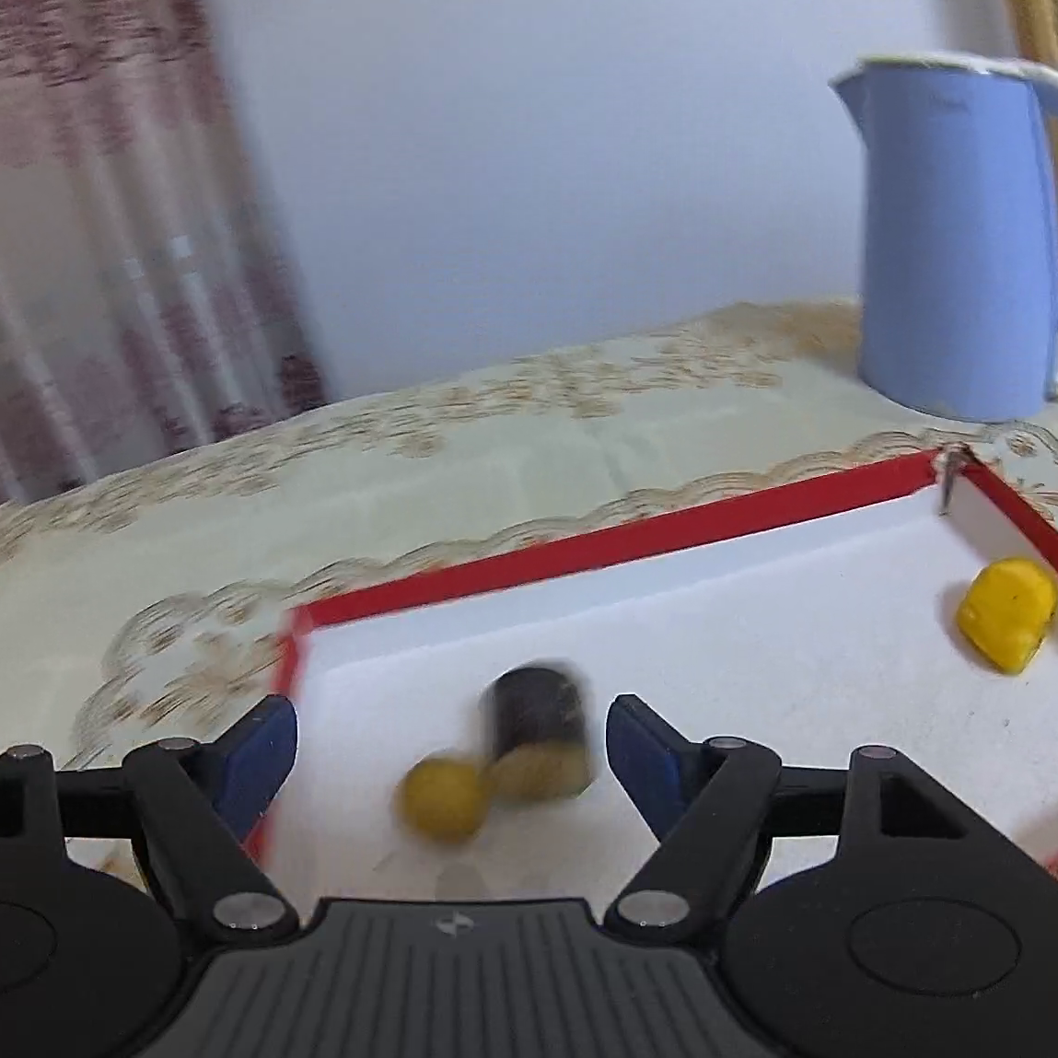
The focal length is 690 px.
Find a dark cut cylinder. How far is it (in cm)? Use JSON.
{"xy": [532, 704], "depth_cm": 22.0}
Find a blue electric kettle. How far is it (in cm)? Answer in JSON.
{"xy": [972, 301], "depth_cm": 30.9}
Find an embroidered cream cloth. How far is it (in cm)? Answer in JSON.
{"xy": [108, 618], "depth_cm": 37.9}
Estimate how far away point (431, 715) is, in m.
0.261
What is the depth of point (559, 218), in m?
1.019
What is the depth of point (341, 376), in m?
1.304
